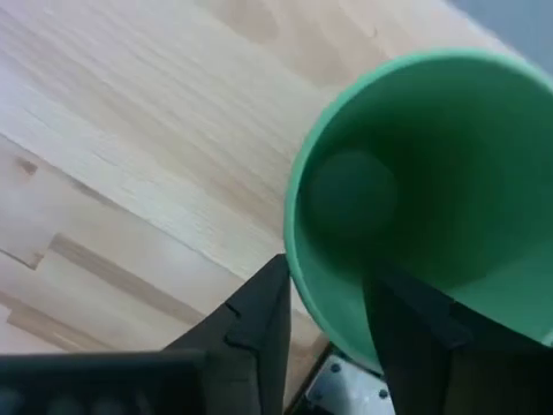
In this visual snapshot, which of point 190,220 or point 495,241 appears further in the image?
point 190,220

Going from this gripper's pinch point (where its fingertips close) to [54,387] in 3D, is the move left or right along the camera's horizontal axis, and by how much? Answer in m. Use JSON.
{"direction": "left", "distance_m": 0.038}

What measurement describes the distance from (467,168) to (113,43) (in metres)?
0.191

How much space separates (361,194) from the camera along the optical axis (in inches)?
7.94

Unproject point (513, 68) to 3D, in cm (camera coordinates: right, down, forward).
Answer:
(5.5, -3.2, 8.3)

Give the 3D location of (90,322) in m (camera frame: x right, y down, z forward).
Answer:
(-0.180, 0.111, 0.373)

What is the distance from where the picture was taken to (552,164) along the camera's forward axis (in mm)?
101

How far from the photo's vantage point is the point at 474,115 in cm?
11.3

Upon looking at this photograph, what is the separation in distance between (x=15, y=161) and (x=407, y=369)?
1.307ft

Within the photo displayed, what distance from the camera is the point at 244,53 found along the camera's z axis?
208 mm

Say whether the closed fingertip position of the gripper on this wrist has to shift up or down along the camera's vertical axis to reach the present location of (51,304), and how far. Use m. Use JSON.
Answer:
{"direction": "down", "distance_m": 0.075}

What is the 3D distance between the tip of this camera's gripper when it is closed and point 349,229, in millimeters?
101

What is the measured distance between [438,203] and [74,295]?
0.349 meters

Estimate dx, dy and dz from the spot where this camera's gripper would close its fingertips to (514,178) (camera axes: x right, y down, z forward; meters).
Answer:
(0.060, -0.028, 0.008)

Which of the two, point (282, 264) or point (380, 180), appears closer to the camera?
point (282, 264)

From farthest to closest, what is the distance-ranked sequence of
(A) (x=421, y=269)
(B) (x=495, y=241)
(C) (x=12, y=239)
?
(C) (x=12, y=239) > (A) (x=421, y=269) > (B) (x=495, y=241)

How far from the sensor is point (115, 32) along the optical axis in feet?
0.681

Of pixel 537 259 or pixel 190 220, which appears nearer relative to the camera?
pixel 537 259

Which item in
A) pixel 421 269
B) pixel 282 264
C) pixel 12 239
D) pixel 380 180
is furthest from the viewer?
pixel 12 239

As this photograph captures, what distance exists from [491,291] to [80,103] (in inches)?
8.56

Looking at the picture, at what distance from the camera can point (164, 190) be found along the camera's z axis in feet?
0.706

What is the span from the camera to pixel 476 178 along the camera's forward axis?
0.135 metres

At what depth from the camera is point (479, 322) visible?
66mm

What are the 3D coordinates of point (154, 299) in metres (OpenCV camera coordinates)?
(-0.117, 0.089, 0.372)

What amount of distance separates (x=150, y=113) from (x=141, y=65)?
0.026m

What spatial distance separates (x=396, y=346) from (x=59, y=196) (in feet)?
1.202

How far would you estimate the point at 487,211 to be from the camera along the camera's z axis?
0.131m
